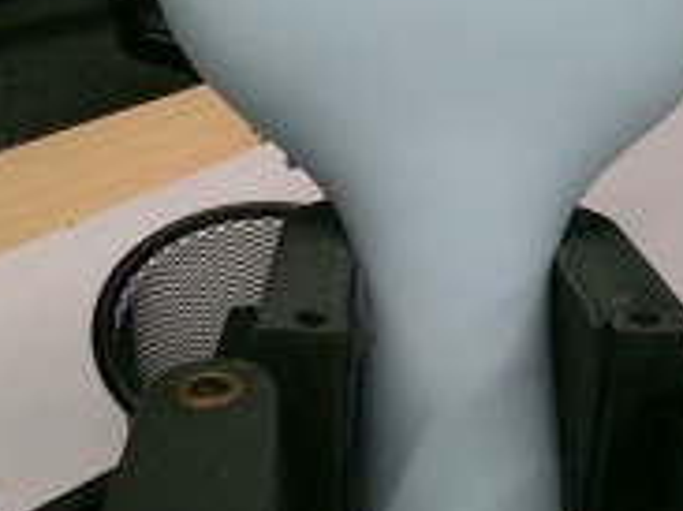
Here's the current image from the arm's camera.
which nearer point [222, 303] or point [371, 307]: Point [371, 307]
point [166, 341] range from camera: 239mm
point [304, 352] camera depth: 78mm
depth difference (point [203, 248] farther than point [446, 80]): 155mm
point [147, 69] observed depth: 1678mm
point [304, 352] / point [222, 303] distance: 176mm
